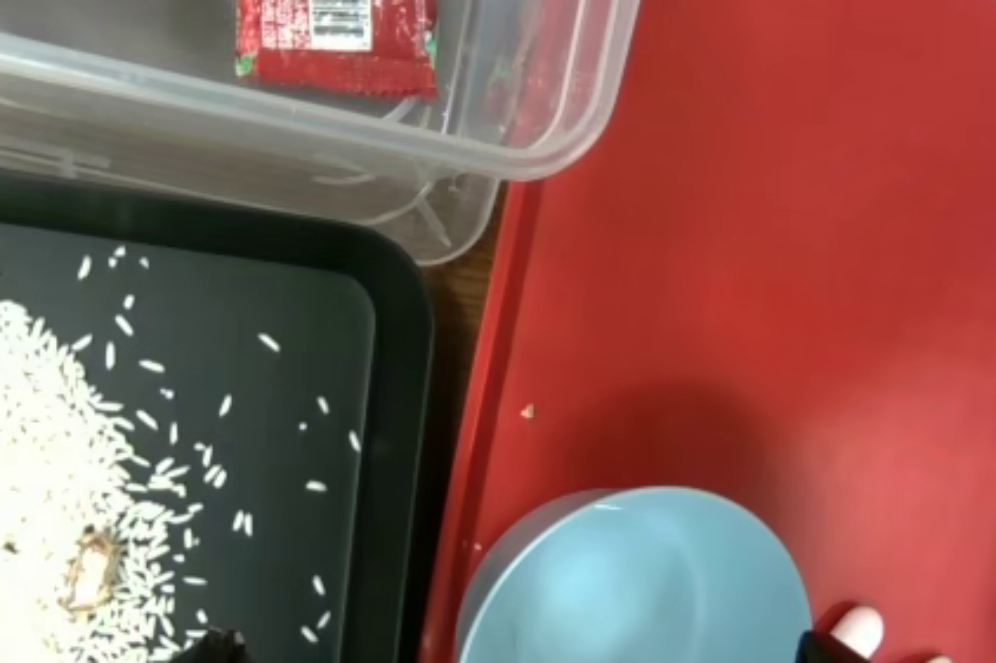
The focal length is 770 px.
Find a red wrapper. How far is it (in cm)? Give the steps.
Position in the image: (333, 29)
Edges: (239, 35), (430, 35)
Size in pixels = 430 - 239 = 191 px
True size ≈ 5.3 cm
Distance = focal length * true size / size in pixels = 770 * 5.3 / 191 = 21.4 cm
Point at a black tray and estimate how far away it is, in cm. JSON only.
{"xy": [315, 281], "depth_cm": 23.0}
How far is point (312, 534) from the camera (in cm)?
23.9
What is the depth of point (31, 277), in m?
0.206
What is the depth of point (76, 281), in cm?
21.0
